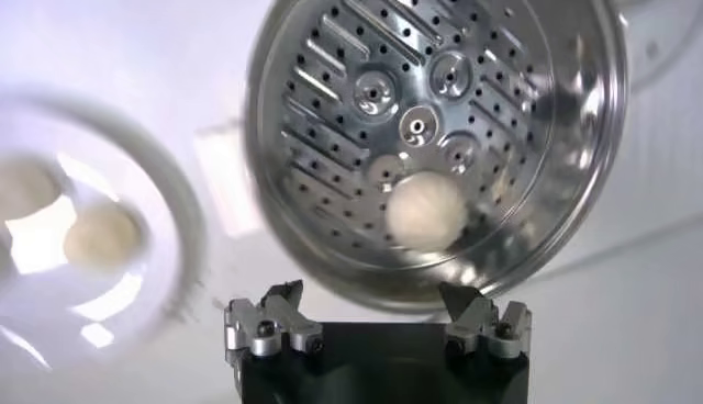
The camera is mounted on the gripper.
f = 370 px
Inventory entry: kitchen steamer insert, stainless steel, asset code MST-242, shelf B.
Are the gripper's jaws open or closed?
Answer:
open
How far do you reckon the steamer located at <571, 166> is from the surface at <236, 256>? Use a full sentence.
Answer:
Between the steamer located at <571, 166> and the surface at <236, 256>, the distance is 40.5 centimetres.
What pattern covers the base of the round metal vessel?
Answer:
small holes and raised ridges
Under 20 centimetres from the camera, the steamer located at <571, 166>?
Answer:
no
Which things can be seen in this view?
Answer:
a metal steamer, pale round items, a white plate, a gripper
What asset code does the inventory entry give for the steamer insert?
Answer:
MST-242
